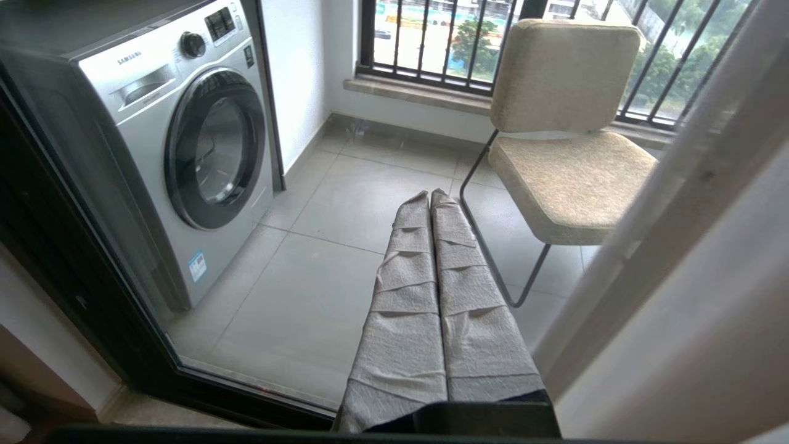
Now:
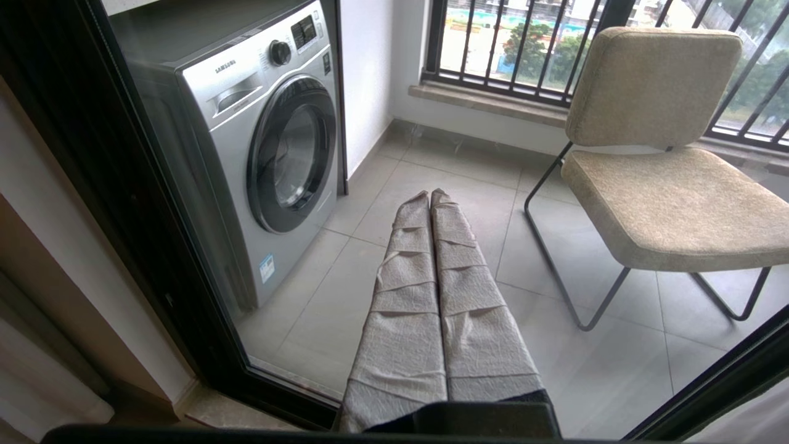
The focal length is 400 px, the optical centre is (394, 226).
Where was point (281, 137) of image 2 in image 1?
[202, 132]
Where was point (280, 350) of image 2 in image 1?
[215, 349]
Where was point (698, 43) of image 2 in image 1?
[602, 34]
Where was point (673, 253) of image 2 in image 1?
[585, 228]
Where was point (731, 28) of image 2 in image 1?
[633, 22]
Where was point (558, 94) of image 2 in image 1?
[487, 85]
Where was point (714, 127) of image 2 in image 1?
[626, 112]
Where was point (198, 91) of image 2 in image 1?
[100, 83]
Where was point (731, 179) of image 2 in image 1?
[638, 159]
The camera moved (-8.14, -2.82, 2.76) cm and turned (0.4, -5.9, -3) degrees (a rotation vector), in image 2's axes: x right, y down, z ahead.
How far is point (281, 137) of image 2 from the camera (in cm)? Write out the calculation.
Same point in image 1: (202, 132)
Lens distortion: small
With the camera's turn undone = (202, 132) rotated by (-0.4, 5.9, 3) degrees = (255, 130)
Parallax in x = 255 - 281 = -26 px
Pixels from centre = 255 - 394 = -139 px
Depth = (focal length * move right - pixels from centre * move ahead) / parallax = (400 * (-8.14) - (-139) * 2.76) / (-26) = (-3256 - (-383.64)) / (-26) = -2872.36 / (-26) = 110.5 cm
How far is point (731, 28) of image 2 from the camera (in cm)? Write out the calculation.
Same point in image 1: (633, 22)
Lens distortion: small
With the camera's turn undone = (633, 22) rotated by (-0.4, 5.9, 3) degrees = (703, 26)
Parallax in x = 703 - 731 = -28 px
Pixels from centre = 703 - 394 = 309 px
Depth = (focal length * move right - pixels from centre * move ahead) / parallax = (400 * (-8.14) - 309 * 2.76) / (-28) = (-3256 - 852.84) / (-28) = -4108.84 / (-28) = 146.7 cm
